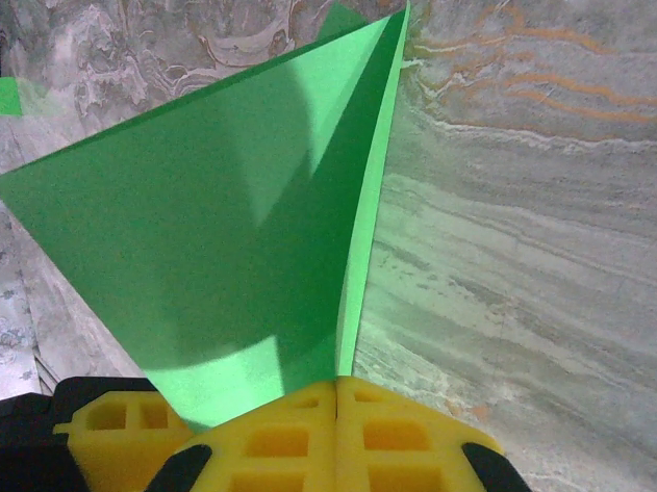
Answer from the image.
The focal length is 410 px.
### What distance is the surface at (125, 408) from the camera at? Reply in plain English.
The depth is 12.2 cm.

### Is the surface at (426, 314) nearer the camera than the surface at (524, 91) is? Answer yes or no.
no

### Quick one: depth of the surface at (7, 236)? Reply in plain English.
Looks like 51.5 cm.

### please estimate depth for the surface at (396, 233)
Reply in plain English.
Roughly 11.1 cm from the viewpoint.

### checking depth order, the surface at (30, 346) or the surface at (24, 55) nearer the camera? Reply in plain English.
Should be the surface at (24, 55).

